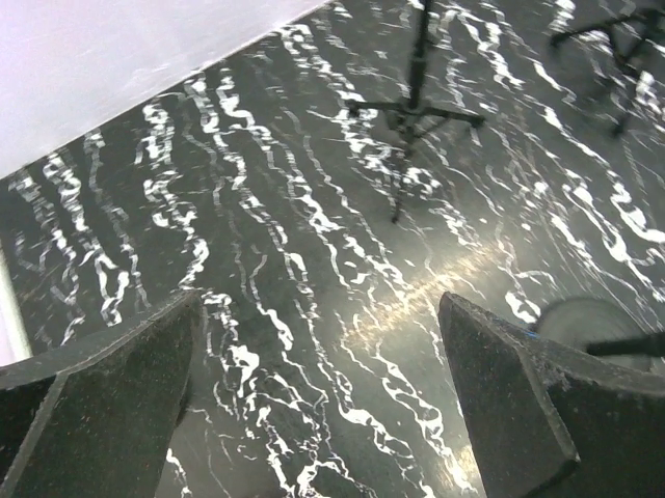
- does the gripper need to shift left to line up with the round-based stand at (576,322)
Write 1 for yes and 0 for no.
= 0
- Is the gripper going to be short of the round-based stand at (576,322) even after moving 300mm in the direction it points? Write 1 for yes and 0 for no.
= 0
